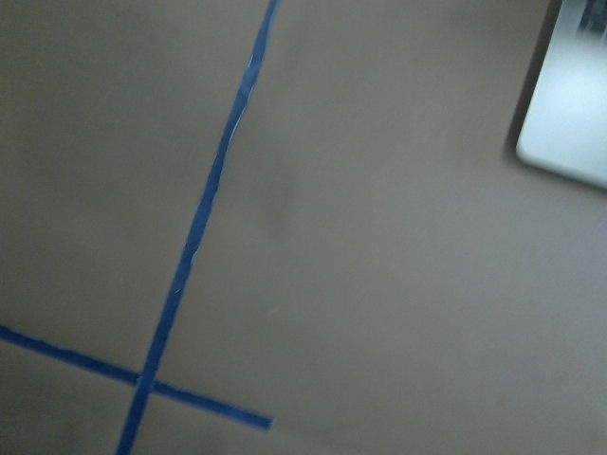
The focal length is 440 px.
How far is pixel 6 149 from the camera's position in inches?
12.03

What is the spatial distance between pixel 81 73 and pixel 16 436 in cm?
25.8

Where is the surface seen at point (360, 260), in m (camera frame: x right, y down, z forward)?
(0.039, 0.021, 0.302)

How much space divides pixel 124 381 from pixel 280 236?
14.8 cm

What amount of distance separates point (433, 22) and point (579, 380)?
0.869ft

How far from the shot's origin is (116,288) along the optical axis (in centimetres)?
30.6

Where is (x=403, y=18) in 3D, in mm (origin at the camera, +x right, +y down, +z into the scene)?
(68, -144, 300)

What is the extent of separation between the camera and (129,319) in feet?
1.003

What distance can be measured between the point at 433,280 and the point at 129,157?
0.739 ft

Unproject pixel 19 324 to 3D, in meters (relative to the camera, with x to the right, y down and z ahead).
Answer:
(-0.199, 0.066, 0.307)

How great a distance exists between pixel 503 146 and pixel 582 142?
0.173 feet

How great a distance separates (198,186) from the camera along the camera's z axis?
11.95 inches

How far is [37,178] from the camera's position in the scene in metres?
0.306

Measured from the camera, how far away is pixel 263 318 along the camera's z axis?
30.4 centimetres

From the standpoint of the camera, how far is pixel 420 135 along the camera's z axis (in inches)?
11.83

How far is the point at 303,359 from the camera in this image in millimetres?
304

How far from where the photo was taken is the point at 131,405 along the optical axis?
30.5cm

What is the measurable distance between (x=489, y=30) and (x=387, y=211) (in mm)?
141
